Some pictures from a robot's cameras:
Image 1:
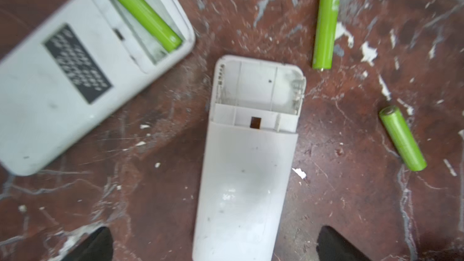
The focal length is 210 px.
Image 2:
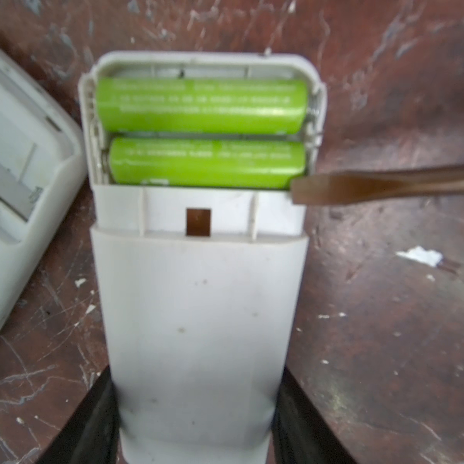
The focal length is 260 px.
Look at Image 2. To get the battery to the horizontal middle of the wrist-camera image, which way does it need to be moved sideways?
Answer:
right
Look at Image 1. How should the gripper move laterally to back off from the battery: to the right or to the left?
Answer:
left
